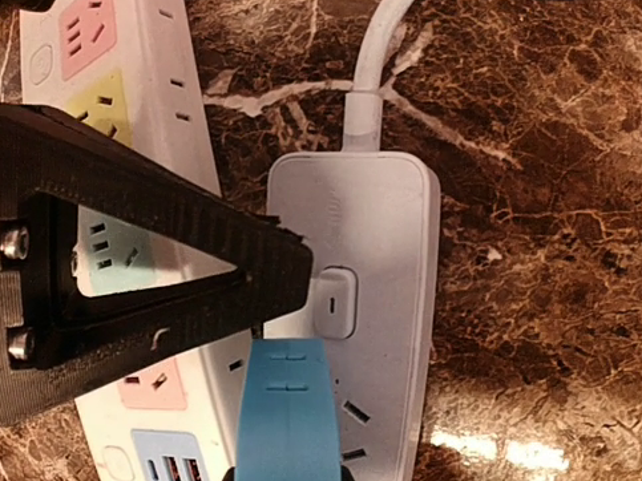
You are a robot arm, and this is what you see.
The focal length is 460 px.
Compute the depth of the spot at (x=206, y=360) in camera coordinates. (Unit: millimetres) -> 131 millimeters
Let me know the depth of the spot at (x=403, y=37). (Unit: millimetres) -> 130 millimeters
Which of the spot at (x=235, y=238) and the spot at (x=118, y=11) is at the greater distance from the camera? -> The spot at (x=118, y=11)
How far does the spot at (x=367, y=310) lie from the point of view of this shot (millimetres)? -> 112 millimeters
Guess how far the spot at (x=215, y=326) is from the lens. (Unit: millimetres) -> 97 millimeters
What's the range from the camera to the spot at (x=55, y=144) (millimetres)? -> 69 millimeters
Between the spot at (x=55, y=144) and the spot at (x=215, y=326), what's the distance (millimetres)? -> 51 millimeters
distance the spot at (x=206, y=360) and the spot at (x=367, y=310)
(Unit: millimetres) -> 53 millimeters
